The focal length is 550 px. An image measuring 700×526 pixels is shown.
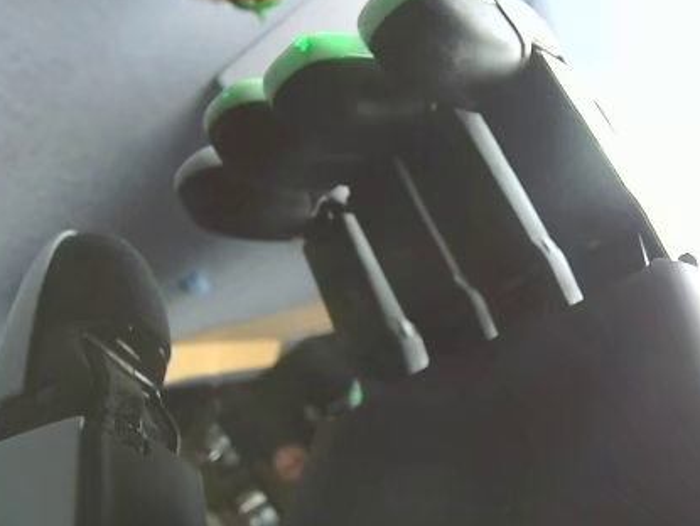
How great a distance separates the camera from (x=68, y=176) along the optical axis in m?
0.34

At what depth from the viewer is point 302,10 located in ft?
1.11

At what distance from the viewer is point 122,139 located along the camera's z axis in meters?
0.34

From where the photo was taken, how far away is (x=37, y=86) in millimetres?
286

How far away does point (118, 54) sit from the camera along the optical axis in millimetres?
296

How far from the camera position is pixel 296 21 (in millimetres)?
340

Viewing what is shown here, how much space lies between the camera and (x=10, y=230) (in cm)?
34.9

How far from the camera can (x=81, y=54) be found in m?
0.28
